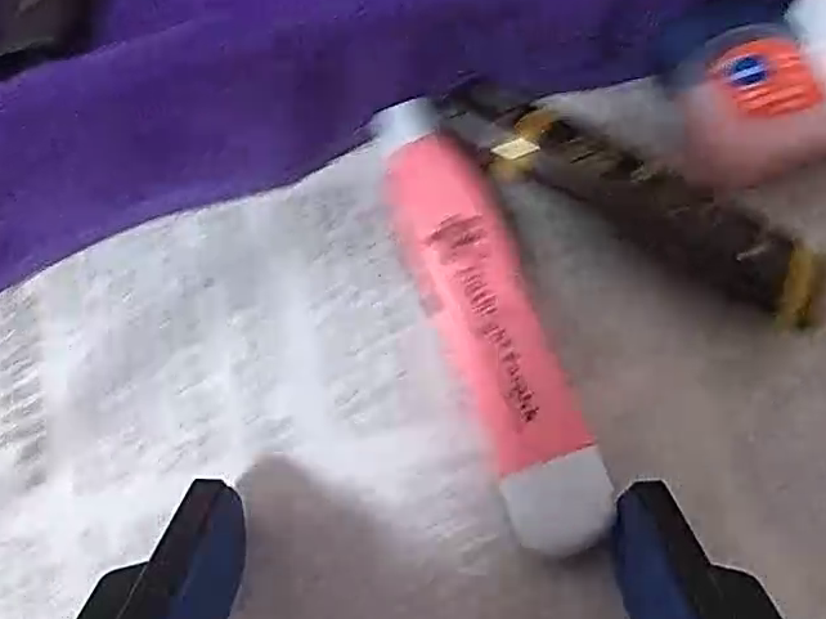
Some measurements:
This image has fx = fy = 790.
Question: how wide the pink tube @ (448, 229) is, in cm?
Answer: 1.5 cm

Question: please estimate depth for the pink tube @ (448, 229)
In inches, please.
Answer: 5.3 in

